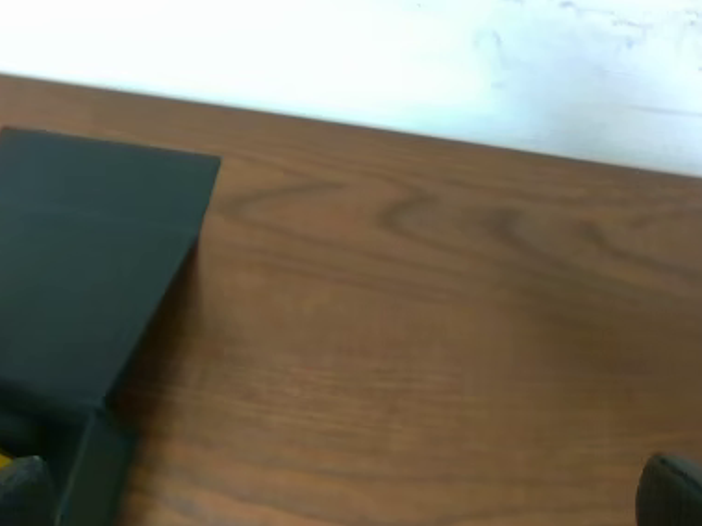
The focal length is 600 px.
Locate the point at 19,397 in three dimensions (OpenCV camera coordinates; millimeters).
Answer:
(-197, 80, 348)

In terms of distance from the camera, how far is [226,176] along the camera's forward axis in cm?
52.0

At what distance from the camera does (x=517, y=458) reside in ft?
1.381

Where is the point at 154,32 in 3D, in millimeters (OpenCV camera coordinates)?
(-167, -196, 514)

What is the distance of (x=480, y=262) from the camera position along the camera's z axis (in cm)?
49.3

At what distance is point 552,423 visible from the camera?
1.424 feet

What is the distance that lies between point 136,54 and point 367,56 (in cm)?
20.8

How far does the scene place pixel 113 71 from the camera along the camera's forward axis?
1.819 ft

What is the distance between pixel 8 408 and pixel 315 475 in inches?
8.01

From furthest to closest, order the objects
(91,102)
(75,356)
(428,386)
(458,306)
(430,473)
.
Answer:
1. (91,102)
2. (458,306)
3. (428,386)
4. (430,473)
5. (75,356)

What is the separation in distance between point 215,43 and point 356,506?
0.388 meters

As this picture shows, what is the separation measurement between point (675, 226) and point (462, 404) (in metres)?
0.250

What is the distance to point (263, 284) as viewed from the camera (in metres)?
0.474

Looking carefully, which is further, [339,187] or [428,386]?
[339,187]

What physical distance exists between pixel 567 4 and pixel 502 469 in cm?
33.7

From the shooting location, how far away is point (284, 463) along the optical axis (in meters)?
0.412

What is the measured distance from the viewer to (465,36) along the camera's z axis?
47.8cm

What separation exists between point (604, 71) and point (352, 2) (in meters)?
0.207

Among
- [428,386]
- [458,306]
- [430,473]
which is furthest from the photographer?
[458,306]

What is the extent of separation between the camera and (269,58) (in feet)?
1.705

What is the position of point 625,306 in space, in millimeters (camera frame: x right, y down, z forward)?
(218, 35, 480)

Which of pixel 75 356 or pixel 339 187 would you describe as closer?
pixel 75 356
